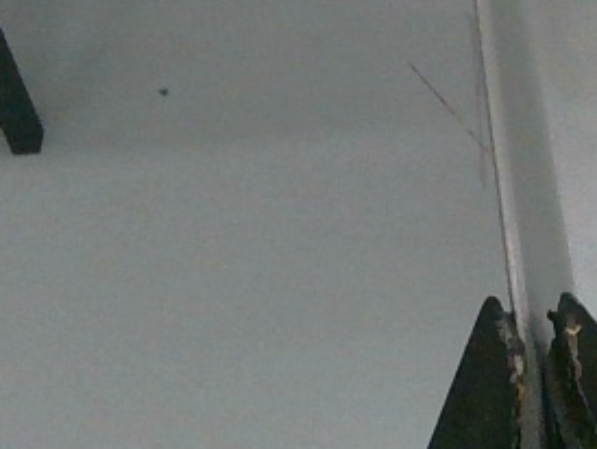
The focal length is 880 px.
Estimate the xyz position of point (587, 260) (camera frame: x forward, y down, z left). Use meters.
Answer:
(0.108, 0.005, -0.036)

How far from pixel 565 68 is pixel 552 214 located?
0.026 meters

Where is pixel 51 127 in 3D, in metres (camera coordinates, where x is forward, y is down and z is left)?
(1.196, -0.130, 0.316)

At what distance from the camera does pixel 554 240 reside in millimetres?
110

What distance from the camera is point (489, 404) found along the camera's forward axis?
7.9 cm

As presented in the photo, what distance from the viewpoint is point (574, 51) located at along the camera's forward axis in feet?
0.413

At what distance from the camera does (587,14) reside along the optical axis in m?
0.129

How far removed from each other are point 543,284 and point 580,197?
0.047 feet

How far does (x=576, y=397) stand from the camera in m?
0.080

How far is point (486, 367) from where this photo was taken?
0.273ft

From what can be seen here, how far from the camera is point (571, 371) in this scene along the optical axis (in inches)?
3.25

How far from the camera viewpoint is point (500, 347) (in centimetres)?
8.5

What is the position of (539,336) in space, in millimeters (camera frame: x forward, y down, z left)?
(96, 12, -27)

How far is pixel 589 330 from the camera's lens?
0.086 metres
